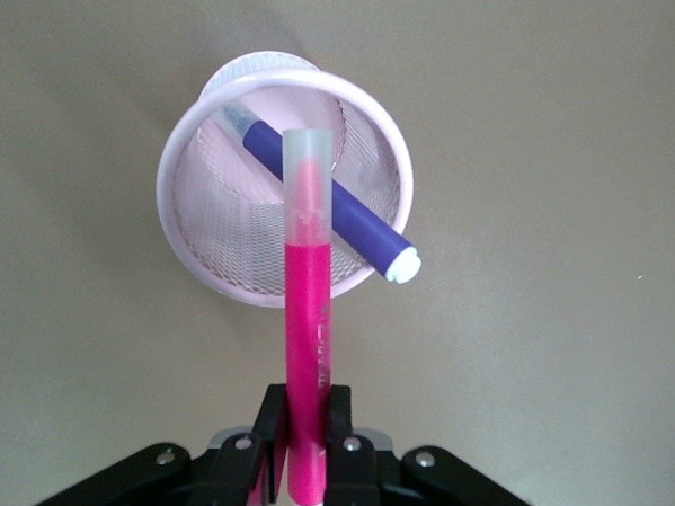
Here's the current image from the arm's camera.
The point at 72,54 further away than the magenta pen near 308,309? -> yes
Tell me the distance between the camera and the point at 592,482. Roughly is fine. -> about 529 millimeters
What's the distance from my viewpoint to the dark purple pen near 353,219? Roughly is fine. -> about 155 millimeters
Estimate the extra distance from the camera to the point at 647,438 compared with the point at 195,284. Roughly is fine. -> about 228 millimeters
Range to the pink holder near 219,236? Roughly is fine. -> about 190 millimeters
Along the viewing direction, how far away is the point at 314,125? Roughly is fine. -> about 236 millimeters
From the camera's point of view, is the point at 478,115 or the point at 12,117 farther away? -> the point at 478,115
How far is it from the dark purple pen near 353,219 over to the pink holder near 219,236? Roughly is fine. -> about 67 millimeters
